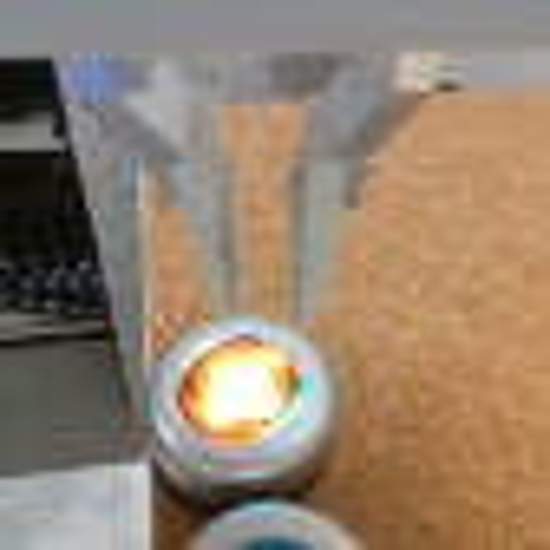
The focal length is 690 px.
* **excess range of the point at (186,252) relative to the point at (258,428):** 9.9 centimeters.
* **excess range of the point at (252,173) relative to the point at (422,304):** 5.1 centimeters.
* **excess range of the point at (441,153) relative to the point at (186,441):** 14.8 centimeters.
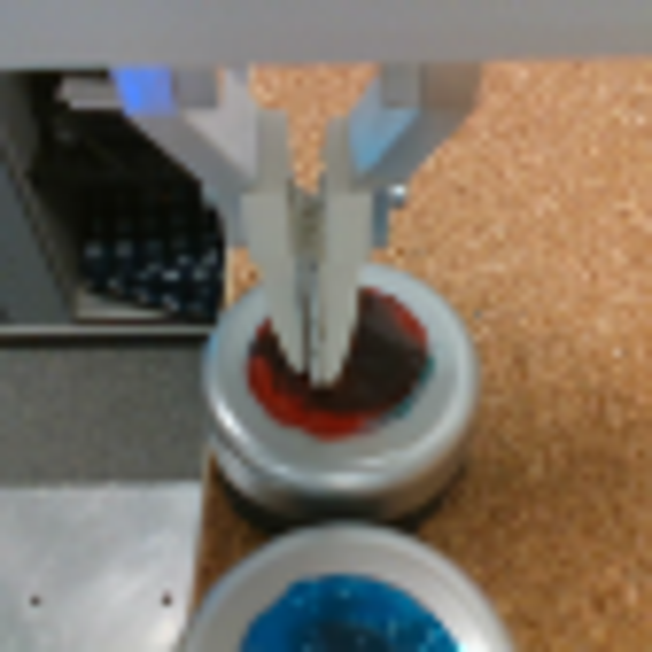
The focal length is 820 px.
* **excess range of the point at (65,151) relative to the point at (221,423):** 155.6 centimeters.
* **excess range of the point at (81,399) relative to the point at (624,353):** 168.0 centimeters.
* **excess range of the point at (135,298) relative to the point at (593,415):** 175.1 centimeters.
